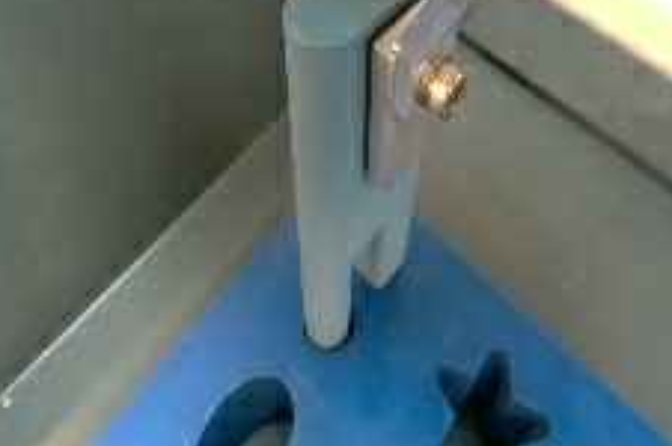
the screw @ <441, 87>_width: 1.0 centimeters
depth of the screw @ <441, 87>: 10.7 centimeters
